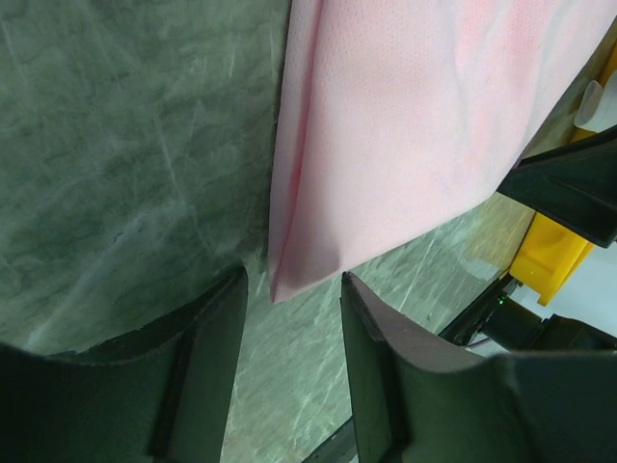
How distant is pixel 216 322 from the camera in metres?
0.104

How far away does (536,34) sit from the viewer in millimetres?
172

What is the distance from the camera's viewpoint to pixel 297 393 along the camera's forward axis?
0.251 meters

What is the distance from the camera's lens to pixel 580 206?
243 mm

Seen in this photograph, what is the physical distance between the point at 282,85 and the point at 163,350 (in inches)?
3.29

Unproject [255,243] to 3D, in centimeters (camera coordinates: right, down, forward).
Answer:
(-2.0, 0.4, 14.8)

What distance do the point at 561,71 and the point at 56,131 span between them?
0.250m

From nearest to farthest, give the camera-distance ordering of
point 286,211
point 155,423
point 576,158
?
1. point 155,423
2. point 286,211
3. point 576,158

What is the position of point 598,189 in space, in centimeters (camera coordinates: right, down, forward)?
(18.4, -2.8, 23.5)

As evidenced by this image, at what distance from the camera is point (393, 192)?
15.7cm

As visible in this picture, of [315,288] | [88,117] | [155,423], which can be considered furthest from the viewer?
[315,288]

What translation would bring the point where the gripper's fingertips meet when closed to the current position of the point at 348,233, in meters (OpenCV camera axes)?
(0.022, -0.018, 0.001)

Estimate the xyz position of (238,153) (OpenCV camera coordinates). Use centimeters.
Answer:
(-2.2, -2.6, 12.1)

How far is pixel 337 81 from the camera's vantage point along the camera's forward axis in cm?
11.2

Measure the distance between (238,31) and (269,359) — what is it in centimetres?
15.9

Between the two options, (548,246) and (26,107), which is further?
(548,246)

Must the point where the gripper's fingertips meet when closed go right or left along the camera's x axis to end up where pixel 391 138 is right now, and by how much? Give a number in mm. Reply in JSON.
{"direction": "right", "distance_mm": 37}

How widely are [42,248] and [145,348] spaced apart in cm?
4.6

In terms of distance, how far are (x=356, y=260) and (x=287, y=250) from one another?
38 mm

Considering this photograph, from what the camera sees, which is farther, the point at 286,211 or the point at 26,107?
the point at 286,211

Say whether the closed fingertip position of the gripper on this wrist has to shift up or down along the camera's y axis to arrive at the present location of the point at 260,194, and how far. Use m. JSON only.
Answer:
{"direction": "up", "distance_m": 0.032}

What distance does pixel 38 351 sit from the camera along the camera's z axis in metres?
0.109

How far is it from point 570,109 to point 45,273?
0.410 metres

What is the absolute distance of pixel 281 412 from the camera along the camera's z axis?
250mm

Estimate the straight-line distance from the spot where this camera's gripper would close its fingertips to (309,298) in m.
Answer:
0.052

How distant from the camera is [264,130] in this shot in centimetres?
12.3

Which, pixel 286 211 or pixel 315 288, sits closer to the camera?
pixel 286 211
